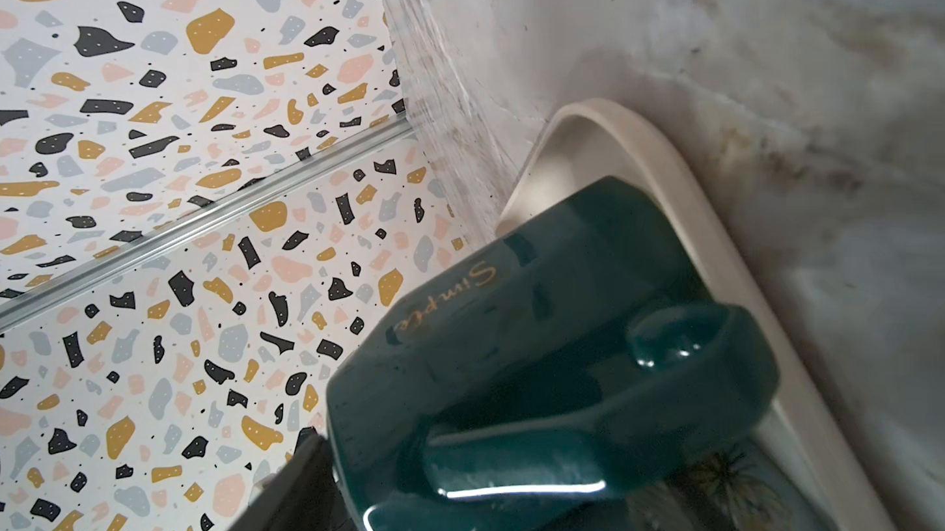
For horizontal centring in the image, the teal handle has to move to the left.
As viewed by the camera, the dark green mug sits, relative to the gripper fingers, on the right.
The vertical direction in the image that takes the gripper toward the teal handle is up.
